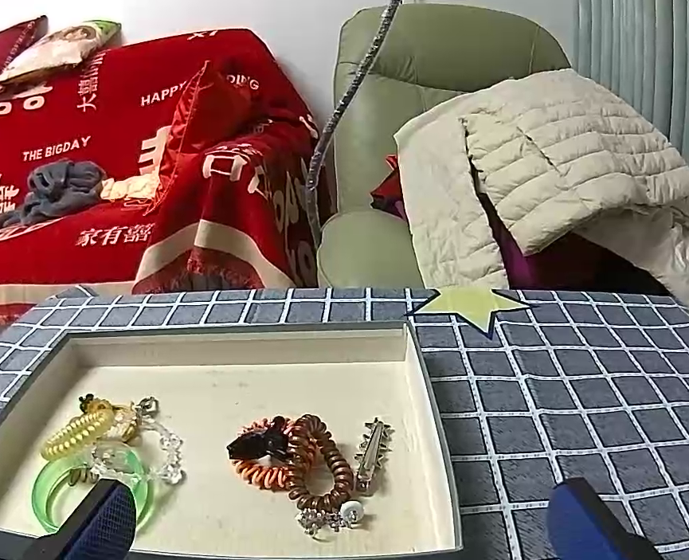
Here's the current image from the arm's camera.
distance camera the cream quilted jacket @ column 560, row 158
(Unit: millimeters) Number only. 644
How far is the green armchair @ column 432, row 64 from me, looking through this camera (millimeters)? Number only. 1264
Depth estimate for the spot at column 636, row 113, please. (Unit: millimeters) Number only. 757
Is distance camera to the spot at column 463, row 315 smaller than 880 mm? (Y/N) Y.
How far off is the cream quilted jacket @ column 560, row 158 from the spot at column 463, row 315 (millimeters)? Number only. 347
Which is closer: the spot at column 20, row 396, the spot at column 127, row 252? spot at column 20, row 396
Distance of the spot at column 448, row 257 from the lens (millimeters)? Number only. 704
